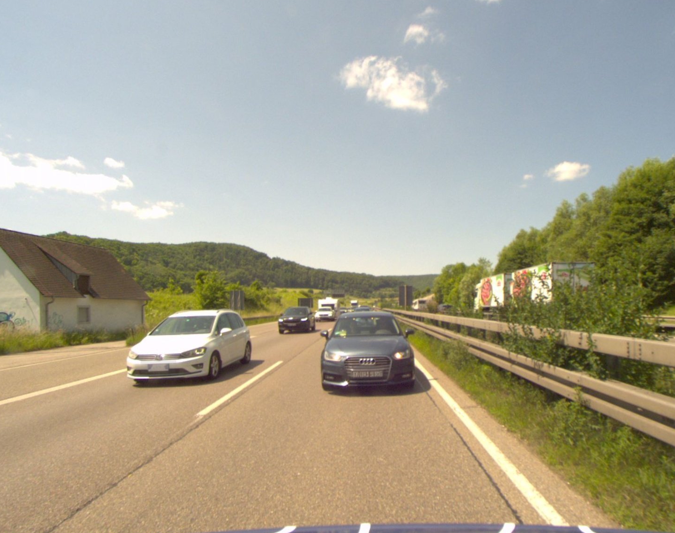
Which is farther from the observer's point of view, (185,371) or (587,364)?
(185,371)

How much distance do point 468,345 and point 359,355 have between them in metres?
3.21

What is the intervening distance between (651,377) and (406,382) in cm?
460

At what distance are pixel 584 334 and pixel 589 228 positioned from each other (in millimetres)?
50766

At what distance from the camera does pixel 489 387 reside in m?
6.89

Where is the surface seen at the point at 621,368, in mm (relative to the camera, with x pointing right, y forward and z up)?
(2680, 3740, -964)

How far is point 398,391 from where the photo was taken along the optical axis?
305 inches

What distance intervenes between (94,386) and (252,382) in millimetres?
3704

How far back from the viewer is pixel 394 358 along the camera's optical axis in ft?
24.9

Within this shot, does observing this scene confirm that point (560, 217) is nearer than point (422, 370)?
No

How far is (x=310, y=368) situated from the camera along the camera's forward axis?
11.4m

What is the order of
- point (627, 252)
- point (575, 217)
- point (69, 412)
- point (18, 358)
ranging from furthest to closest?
point (575, 217)
point (627, 252)
point (18, 358)
point (69, 412)

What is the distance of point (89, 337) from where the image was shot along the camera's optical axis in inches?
1072

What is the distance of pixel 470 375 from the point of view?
8.01 meters

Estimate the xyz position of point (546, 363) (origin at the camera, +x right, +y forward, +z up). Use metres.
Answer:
(2.60, 5.00, -1.21)

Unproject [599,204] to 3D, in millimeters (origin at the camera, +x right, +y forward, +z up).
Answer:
(30975, 48914, 7136)

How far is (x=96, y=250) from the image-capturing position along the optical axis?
3544 cm

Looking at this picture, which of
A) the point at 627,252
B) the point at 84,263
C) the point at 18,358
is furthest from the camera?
the point at 627,252

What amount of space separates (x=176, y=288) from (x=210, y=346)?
187ft

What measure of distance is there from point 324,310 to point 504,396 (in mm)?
38281

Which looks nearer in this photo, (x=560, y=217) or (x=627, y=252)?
(x=627, y=252)

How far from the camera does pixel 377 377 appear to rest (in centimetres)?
730

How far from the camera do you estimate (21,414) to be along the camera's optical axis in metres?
7.42
